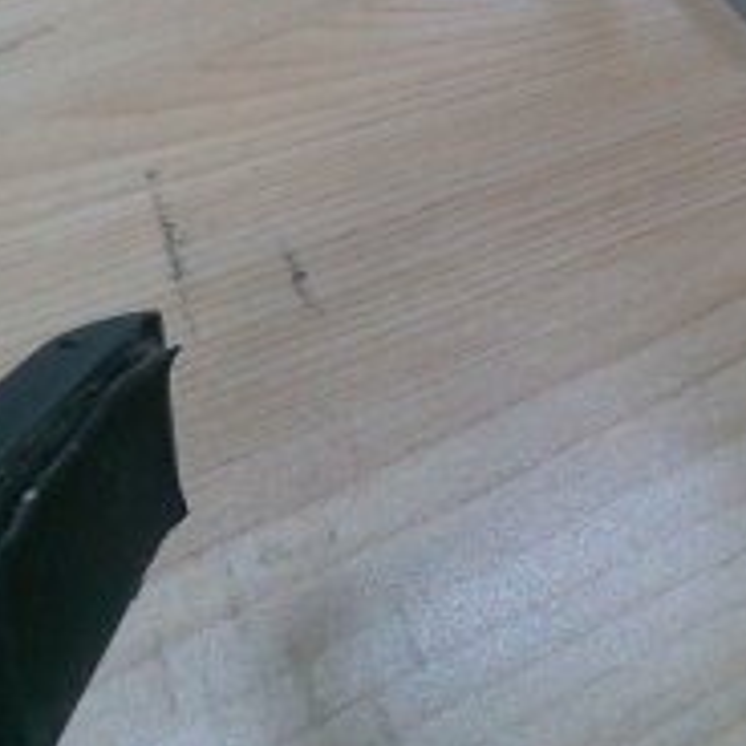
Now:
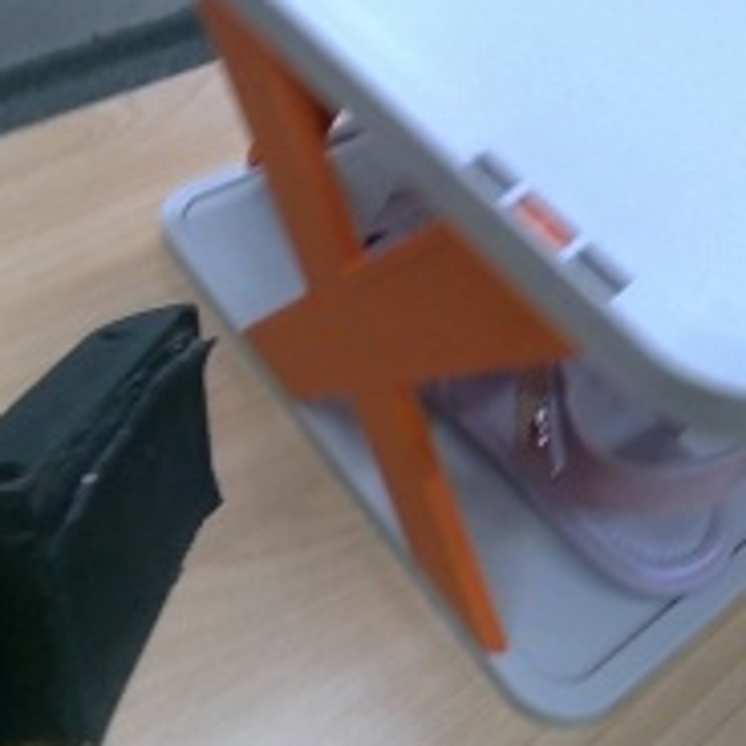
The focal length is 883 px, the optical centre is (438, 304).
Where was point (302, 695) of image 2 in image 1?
[576, 114]
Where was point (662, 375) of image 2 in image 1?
out of view
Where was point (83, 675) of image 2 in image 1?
on the gripper
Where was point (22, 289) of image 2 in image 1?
out of view
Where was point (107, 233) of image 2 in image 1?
out of view
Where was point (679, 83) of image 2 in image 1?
out of view
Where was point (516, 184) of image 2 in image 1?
out of view
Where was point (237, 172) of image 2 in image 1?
out of view
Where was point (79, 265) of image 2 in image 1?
out of view
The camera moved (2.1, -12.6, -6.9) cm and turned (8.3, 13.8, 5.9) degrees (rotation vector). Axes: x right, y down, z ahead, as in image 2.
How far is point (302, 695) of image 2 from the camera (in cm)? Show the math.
Match in image 1: (576, 114)
Lens distortion: small
With the camera's turn undone = (576, 114) rotated by (-8.3, -13.8, -5.9) degrees = (348, 244)
Parallax in y = 244 - 695 = -451 px
Pixels from centre = 244 - 304 = -60 px
Depth = (focal length · move down - pixels from centre · move ahead) / parallax = (883 · (-12.6) - (-60) · (-6.9)) / (-451) = (-11125.8 - 414) / (-451) = -11539.8 / (-451) = 25.6 cm
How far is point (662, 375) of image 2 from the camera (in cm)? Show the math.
Match in image 1: out of view, so can't triangulate
Depth ≈ 12.8 cm
